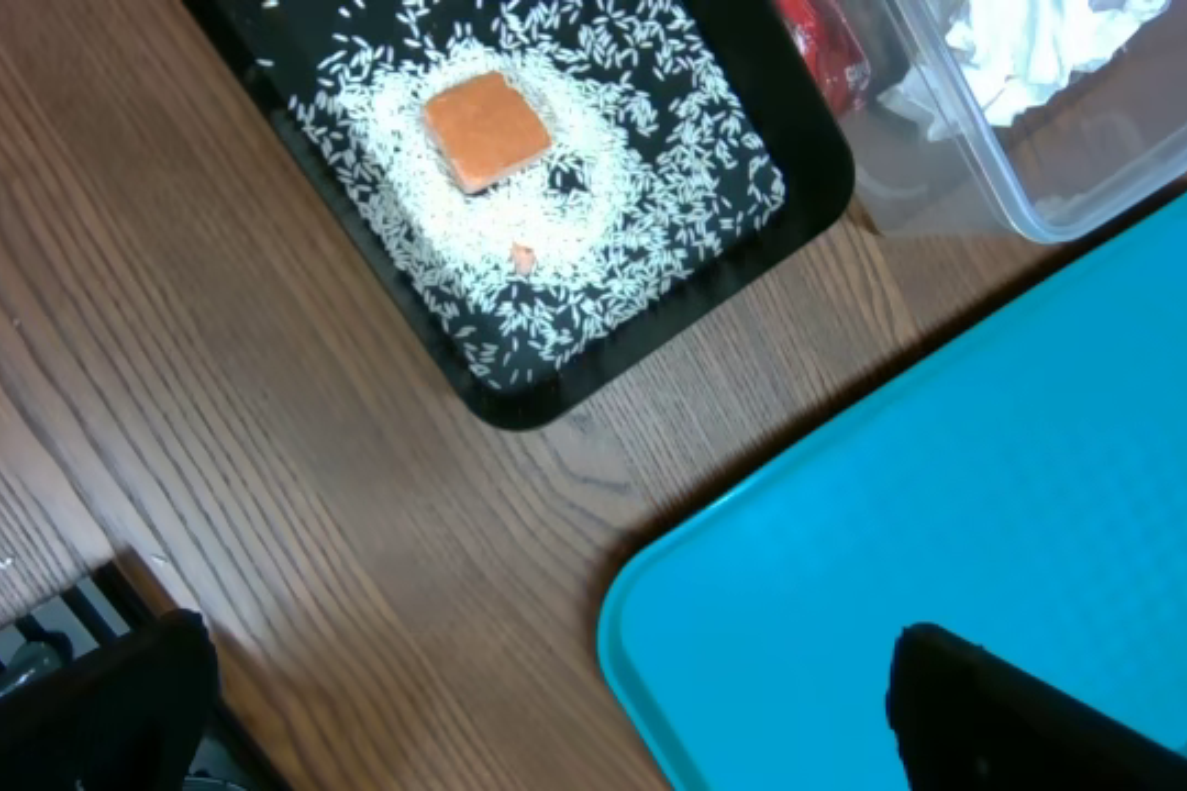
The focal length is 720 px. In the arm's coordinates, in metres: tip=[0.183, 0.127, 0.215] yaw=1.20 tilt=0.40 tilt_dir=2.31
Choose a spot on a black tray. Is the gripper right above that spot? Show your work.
Black tray: pixel (260, 36)
Going straight down, the gripper lands at: (457, 423)
Offset right in the image ~ -0.079 m
Offset up in the image ~ 0.156 m
Image right, in the arm's axes = (cos(yaw), sin(yaw)) = (cos(1.20), sin(1.20)) = (0.362, 0.932)
Image up, in the arm's axes = (-sin(yaw), cos(yaw)) = (-0.932, 0.362)
Move = offset right * image right + offset up * image up = -0.079 * (0.362, 0.932) + 0.156 * (-0.932, 0.362) = (-0.174, -0.017) m
Target = tip + move = (0.183, 0.127) + (-0.174, -0.017) = (0.009, 0.110) m
Distance to move = sqrt((-0.174)**2 + (-0.017)**2) = 0.175 m
Lined up (within 0.02 m)? 0.175 >= 0.02, so no
